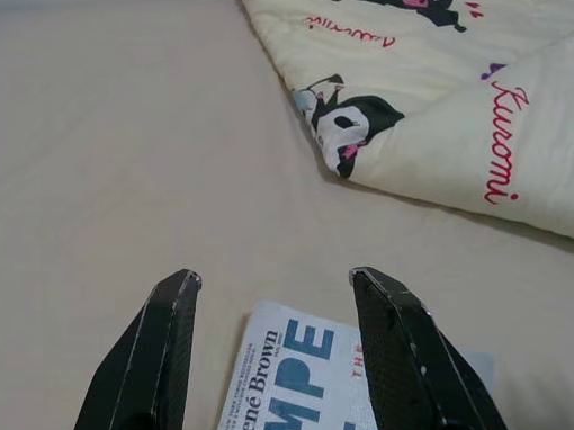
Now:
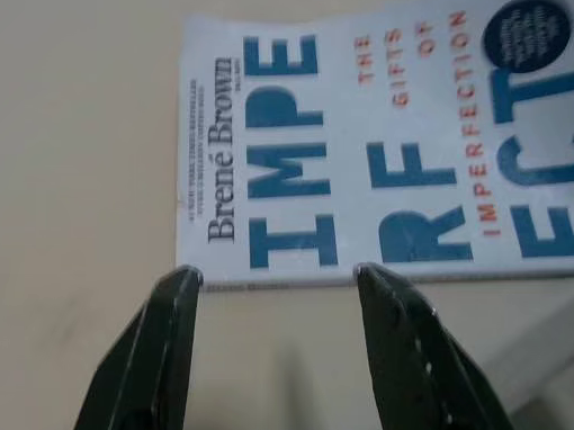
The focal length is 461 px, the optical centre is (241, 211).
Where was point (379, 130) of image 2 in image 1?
[355, 415]
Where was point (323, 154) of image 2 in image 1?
[316, 420]
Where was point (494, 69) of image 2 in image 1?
hidden
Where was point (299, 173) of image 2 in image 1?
[298, 429]
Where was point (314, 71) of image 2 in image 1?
[326, 357]
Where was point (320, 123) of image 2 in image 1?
[320, 396]
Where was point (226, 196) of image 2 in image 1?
[249, 429]
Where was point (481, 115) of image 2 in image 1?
hidden
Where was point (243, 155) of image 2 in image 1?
[267, 404]
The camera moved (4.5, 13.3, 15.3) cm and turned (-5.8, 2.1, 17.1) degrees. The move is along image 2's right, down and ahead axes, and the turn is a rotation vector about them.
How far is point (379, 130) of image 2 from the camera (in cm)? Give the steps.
In image 1: (355, 415)
Lens distortion: small
With the camera's turn undone = (355, 415) rotated by (5.8, -2.1, -17.1) degrees = (380, 323)
Parallax in y = 323 - 130 = 193 px
Pixels from centre = 323 - 211 = 112 px
Depth = (focal length · move down - pixels from centre · move ahead) / parallax = (461 · 13.3 - 112 · 15.3) / 193 = (6131.3 - 1713.6) / 193 = 4417.7 / 193 = 22.9 cm
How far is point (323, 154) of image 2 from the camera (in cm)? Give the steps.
In image 1: (316, 420)
Lens distortion: small
With the camera's turn undone = (316, 420) rotated by (5.8, -2.1, -17.1) degrees = (345, 338)
Parallax in y = 338 - 154 = 184 px
Pixels from centre = 338 - 211 = 127 px
Depth = (focal length · move down - pixels from centre · move ahead) / parallax = (461 · 13.3 - 127 · 15.3) / 184 = (6131.3 - 1943.1) / 184 = 4188.2 / 184 = 22.8 cm
